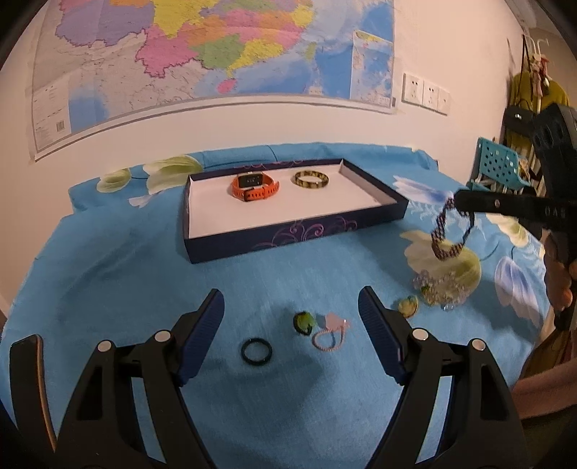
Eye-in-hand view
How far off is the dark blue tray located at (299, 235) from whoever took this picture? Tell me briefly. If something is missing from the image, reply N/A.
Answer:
Close to 243 millimeters.
